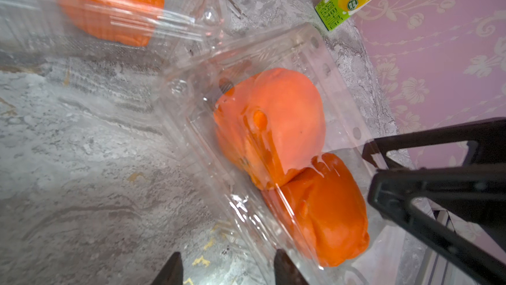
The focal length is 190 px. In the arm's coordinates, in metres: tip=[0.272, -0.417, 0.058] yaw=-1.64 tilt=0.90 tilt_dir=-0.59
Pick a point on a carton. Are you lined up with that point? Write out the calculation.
Carton: pixel (343, 3)
Going straight down, the gripper lands at: (193, 245)
Error right in the picture ≈ 0.197 m
Error up in the picture ≈ 0.286 m
Picture right, in the arm's axes = (cos(yaw), sin(yaw)) = (cos(-1.64), sin(-1.64)) = (-0.069, -0.998)
Picture up, in the arm's axes = (-sin(yaw), cos(yaw)) = (0.998, -0.069)
Move = error right × picture right + error up × picture up = 0.197 × (-0.069, -0.998) + 0.286 × (0.998, -0.069) = (0.272, -0.216) m
Goal = tip + move = (0.272, -0.417) + (0.272, -0.216) = (0.544, -0.633) m
Length of the move = √(0.272² + (-0.216)²) = 0.347 m
Lined up (within 0.02 m)? 0.347 ≥ 0.02, so no
